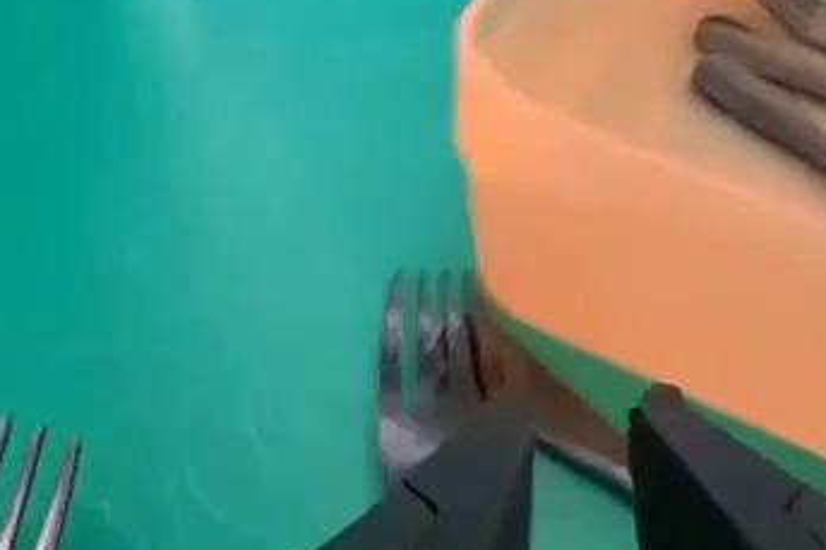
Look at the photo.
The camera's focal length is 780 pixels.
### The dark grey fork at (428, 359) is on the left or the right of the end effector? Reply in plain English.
With the gripper as reference, the dark grey fork at (428, 359) sits to the left.

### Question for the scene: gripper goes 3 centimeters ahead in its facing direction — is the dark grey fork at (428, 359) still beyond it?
yes

